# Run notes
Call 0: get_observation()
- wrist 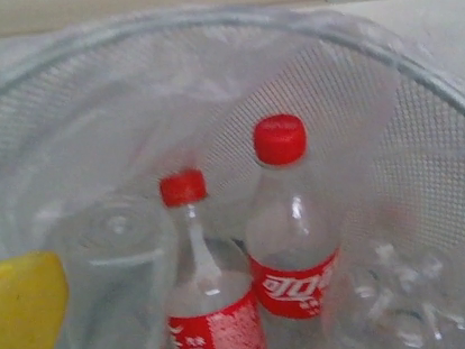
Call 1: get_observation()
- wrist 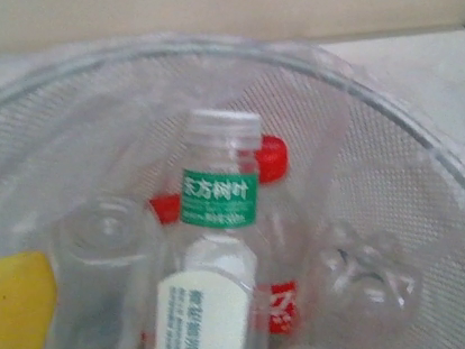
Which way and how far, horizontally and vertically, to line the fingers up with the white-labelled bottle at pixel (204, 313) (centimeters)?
3.0 left, 11.1 down
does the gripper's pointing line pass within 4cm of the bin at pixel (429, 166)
nope
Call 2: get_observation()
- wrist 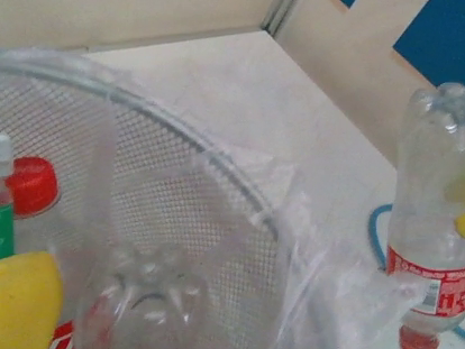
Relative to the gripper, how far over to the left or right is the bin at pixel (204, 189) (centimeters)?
3.0 left
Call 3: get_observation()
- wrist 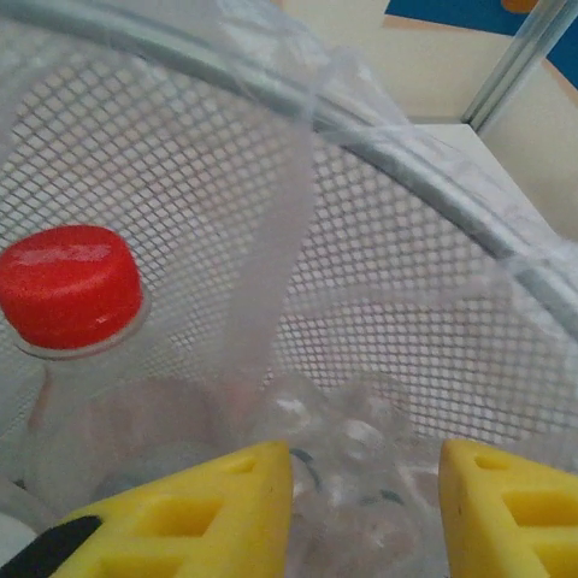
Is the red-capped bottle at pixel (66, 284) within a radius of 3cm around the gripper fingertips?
nope
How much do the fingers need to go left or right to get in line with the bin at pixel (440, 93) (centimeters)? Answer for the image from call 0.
8.0 right
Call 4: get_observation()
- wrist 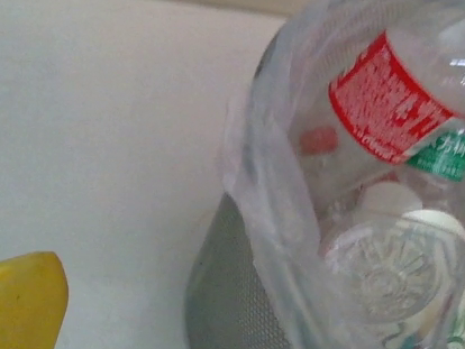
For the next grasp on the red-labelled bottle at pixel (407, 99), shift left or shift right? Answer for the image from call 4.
right
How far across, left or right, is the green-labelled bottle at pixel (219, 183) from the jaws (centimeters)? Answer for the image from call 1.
2.4 left
